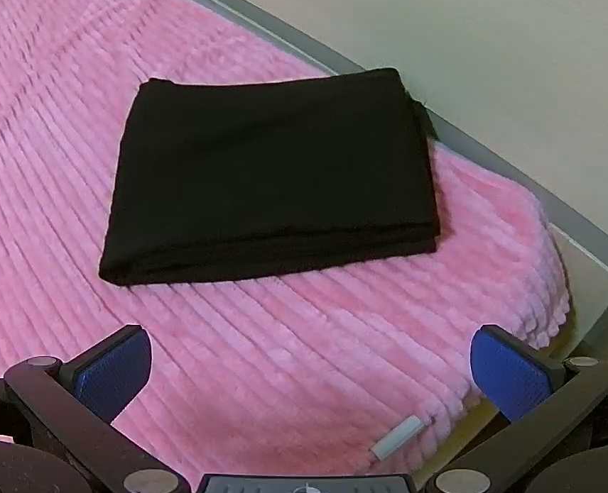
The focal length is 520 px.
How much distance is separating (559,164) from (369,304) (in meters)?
0.236

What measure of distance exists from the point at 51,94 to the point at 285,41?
37.5 cm

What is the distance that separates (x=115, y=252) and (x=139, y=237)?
0.031 m

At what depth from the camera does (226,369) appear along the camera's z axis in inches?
18.90

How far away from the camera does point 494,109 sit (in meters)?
0.520

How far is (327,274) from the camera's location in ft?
1.698

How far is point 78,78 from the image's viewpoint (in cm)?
75.5

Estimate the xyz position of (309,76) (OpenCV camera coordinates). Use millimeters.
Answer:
(7, -221, 677)

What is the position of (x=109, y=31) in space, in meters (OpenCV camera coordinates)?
(-0.335, -0.363, 0.819)

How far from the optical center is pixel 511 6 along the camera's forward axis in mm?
428

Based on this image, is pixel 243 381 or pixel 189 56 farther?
pixel 189 56

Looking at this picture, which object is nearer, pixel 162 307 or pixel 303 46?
pixel 162 307

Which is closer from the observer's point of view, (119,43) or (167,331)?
(167,331)

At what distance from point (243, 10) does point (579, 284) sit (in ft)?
2.119

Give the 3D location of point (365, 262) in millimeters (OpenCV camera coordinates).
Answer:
(60, 16, 521)

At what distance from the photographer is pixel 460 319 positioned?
18.89 inches

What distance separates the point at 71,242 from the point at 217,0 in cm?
51.8

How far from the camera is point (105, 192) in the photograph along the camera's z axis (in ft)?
1.991

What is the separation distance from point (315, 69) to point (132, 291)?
1.222 feet

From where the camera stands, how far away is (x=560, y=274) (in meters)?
0.530

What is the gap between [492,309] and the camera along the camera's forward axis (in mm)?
482
